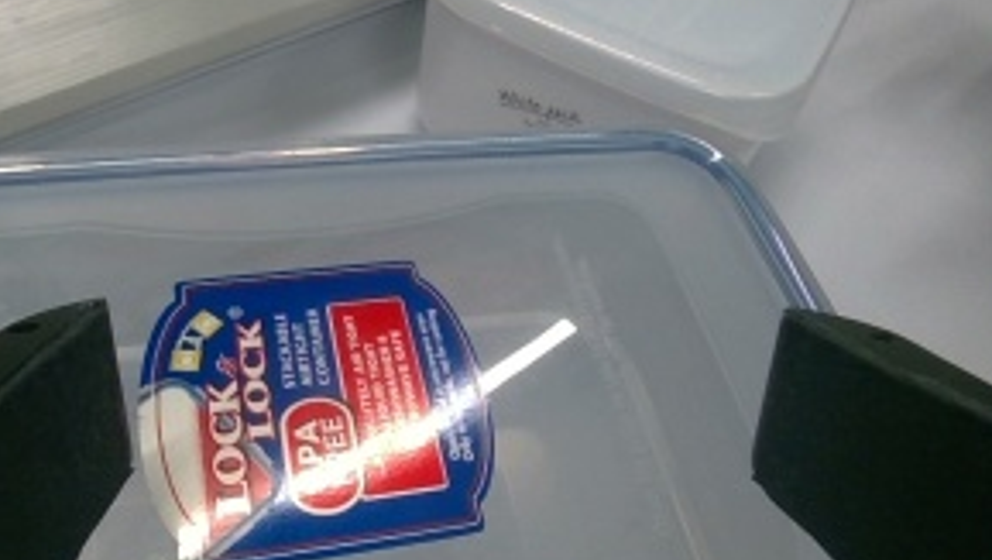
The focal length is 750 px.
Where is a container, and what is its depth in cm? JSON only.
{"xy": [585, 36], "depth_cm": 19.0}
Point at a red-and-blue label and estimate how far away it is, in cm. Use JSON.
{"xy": [317, 427], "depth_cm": 11.6}
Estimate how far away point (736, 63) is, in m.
0.189
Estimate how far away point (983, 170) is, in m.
0.278
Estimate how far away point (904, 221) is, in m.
0.258
